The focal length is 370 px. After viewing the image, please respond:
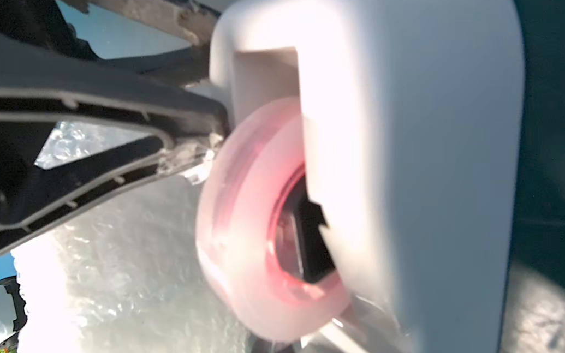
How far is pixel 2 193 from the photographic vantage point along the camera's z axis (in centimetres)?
9.0

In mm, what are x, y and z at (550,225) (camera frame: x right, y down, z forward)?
(59, 10, 86)

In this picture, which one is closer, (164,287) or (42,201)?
(42,201)

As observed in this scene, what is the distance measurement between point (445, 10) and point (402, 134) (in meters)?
0.023

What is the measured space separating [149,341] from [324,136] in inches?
4.49

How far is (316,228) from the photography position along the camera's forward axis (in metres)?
0.077

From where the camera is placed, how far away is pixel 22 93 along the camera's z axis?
2.68 inches

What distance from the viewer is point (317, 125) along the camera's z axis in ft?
0.217

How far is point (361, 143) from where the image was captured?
61 millimetres

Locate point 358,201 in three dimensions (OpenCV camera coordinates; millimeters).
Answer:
(13, 4, 64)

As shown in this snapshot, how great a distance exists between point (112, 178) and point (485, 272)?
0.304 feet

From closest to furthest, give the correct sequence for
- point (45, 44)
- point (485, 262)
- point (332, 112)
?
point (332, 112)
point (485, 262)
point (45, 44)

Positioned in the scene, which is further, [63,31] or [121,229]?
[121,229]

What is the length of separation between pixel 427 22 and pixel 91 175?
0.272ft

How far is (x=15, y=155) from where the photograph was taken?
0.093 meters

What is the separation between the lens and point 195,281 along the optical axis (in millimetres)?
152

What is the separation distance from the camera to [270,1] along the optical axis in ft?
0.229

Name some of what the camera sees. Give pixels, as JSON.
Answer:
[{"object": "pink tape roll", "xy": [250, 217]}]
